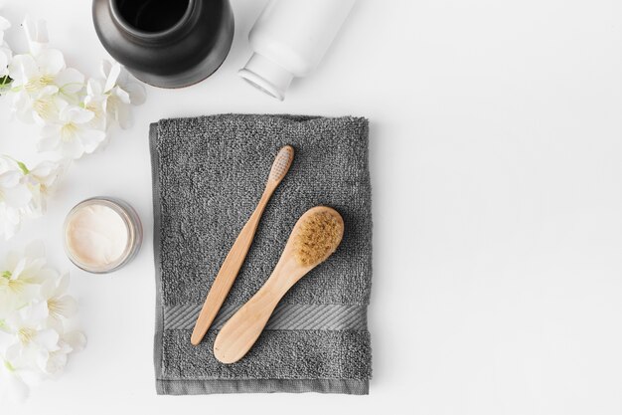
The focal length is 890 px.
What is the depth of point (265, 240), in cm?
76.2
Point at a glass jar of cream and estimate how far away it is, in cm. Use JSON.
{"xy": [101, 234], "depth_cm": 75.0}
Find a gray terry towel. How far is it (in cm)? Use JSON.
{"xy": [212, 224], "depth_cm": 76.4}
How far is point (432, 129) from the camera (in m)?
0.778
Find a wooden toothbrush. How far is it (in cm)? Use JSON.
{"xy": [239, 249], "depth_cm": 75.6}
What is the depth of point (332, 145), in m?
0.759
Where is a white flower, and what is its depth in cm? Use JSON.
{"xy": [45, 75], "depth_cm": 73.8}
